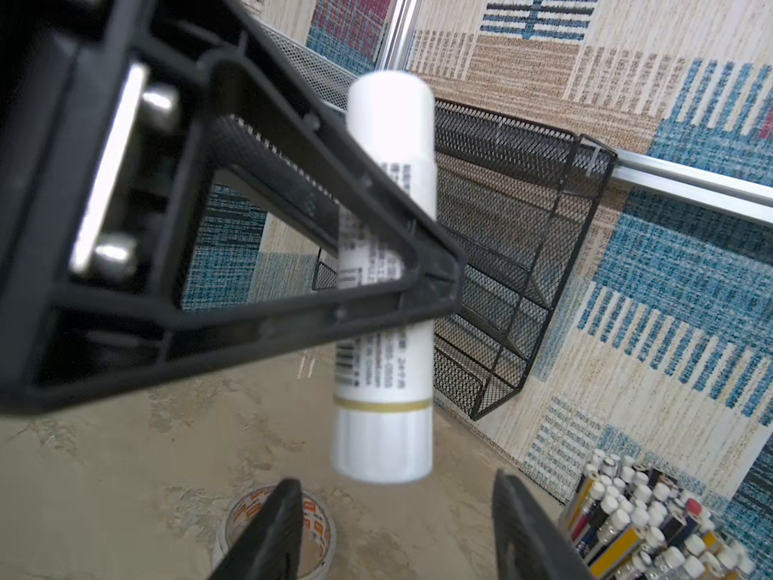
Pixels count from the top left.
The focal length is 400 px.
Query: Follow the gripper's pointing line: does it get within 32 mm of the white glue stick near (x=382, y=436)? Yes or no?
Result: yes
